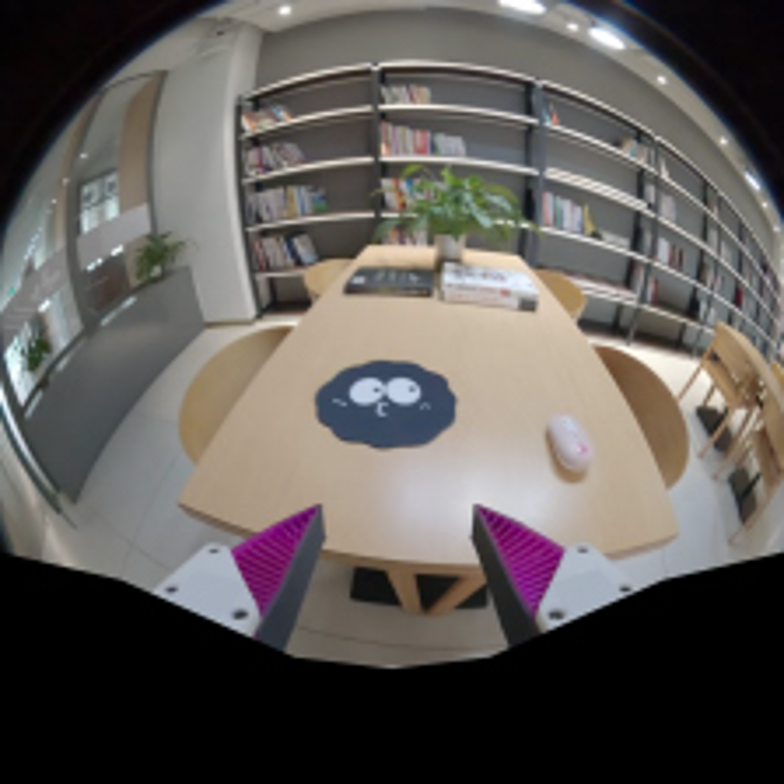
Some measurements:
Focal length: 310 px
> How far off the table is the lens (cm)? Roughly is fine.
About 31 cm
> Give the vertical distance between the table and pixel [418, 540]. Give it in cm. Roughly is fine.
About 0 cm
